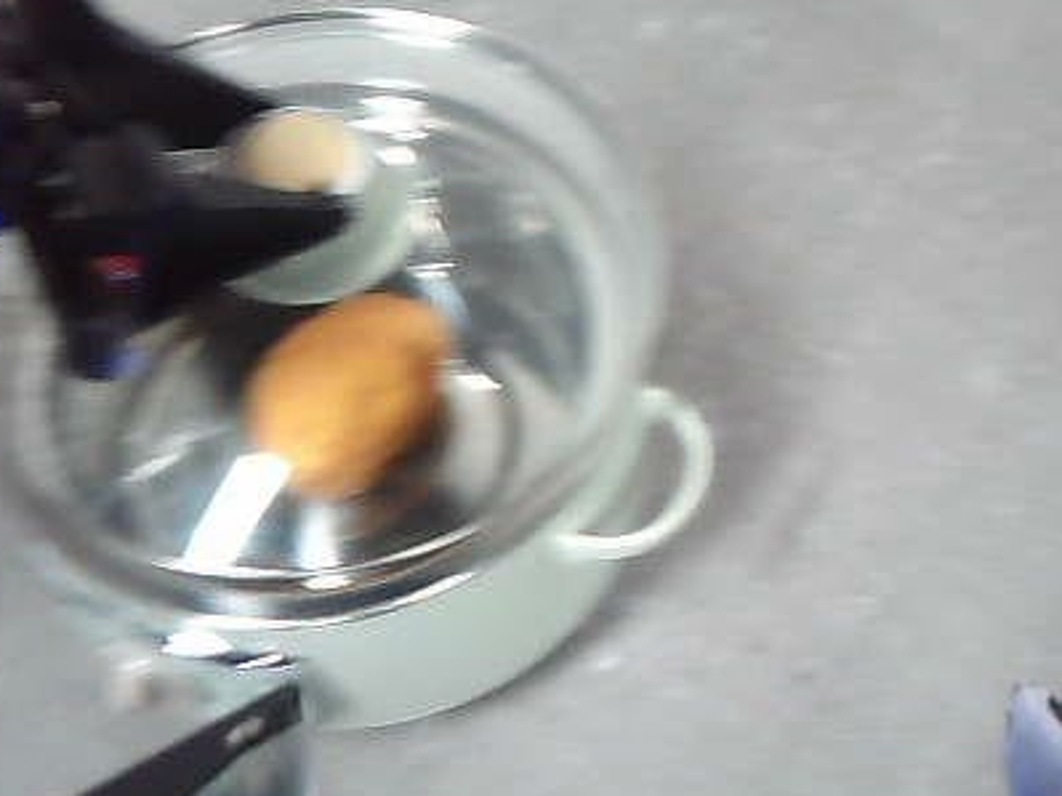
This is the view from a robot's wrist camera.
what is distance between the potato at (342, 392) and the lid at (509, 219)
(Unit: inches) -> Around 3.9 in
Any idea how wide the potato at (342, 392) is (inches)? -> Around 3.4 in
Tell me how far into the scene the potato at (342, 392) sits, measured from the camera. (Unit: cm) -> Around 46.8 cm
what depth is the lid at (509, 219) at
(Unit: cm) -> Around 49.2 cm
